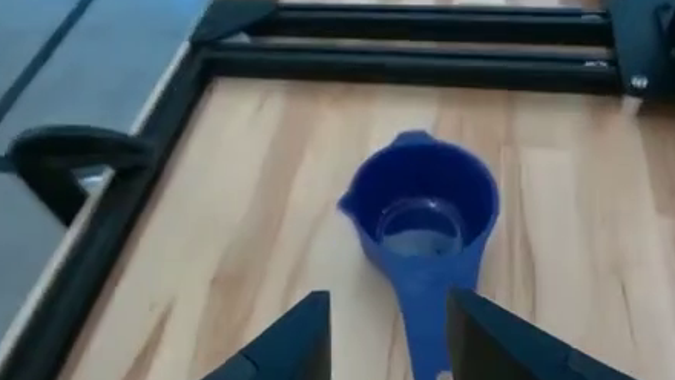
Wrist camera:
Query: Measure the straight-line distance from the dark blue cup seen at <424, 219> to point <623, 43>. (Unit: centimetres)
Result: 19.6
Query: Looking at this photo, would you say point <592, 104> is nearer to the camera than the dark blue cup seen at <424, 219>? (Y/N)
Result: N
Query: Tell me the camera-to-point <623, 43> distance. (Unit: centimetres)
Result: 34.2
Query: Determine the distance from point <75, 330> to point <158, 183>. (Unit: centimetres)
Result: 11.7
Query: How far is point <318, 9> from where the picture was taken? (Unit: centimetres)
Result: 43.0
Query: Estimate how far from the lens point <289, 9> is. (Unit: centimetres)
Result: 43.7
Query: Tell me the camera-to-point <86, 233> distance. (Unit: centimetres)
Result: 31.0
